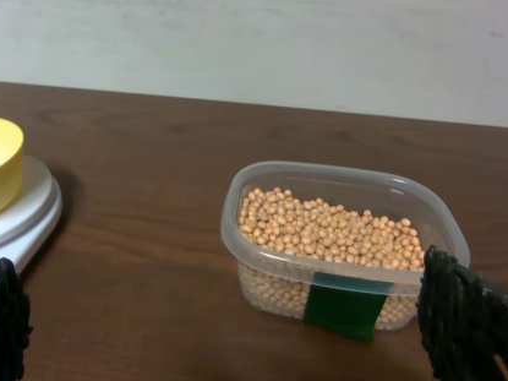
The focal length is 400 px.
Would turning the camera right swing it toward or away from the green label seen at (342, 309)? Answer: Toward
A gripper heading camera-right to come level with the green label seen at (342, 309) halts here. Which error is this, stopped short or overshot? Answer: Stopped short
